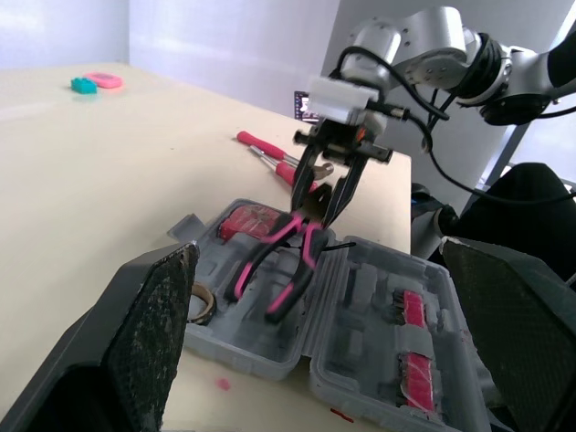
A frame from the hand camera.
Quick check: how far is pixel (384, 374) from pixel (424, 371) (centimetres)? about 2.7 cm
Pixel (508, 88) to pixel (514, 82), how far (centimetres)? about 0.7 cm
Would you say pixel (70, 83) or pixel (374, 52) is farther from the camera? pixel (70, 83)
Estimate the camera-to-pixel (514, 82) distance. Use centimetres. about 37.4 cm
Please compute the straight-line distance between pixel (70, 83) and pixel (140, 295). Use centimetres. about 80.7 cm
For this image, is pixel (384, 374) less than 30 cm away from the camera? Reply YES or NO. YES
